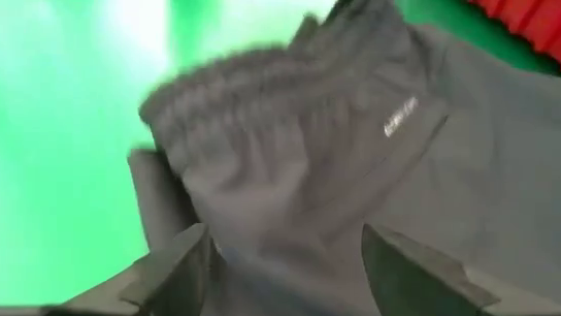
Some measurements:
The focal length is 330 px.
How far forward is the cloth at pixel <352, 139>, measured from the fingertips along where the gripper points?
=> It's 16.6 centimetres.
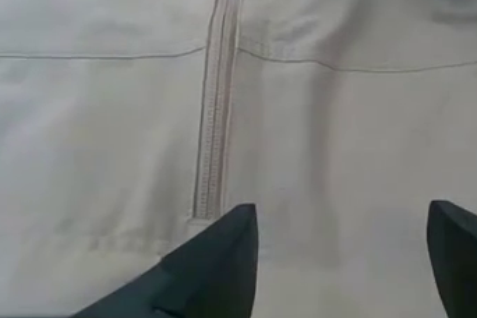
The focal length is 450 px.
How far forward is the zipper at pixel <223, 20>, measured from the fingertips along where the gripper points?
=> It's 17.3 centimetres.
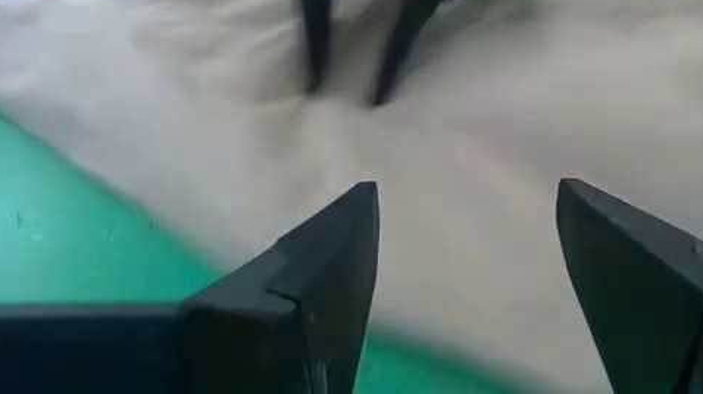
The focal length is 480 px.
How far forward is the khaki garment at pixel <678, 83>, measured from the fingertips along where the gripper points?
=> It's 14.9 centimetres.
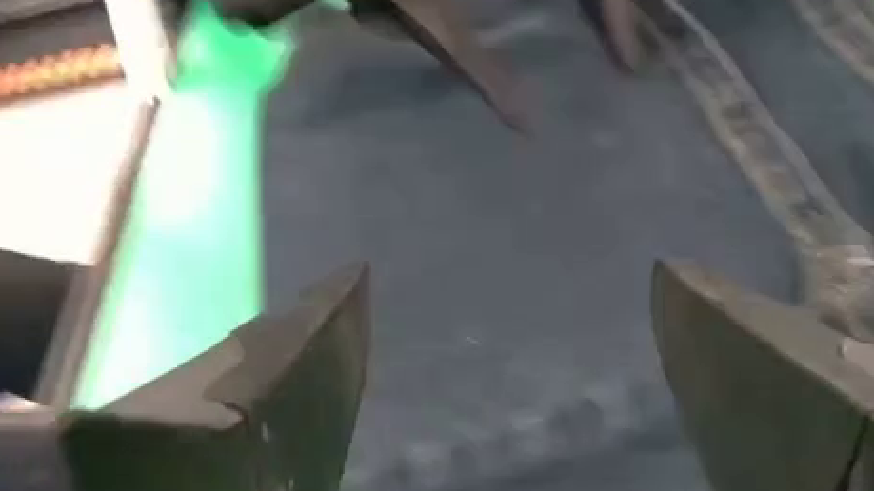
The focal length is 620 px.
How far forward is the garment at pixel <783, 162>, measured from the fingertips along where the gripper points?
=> It's 13.8 centimetres.
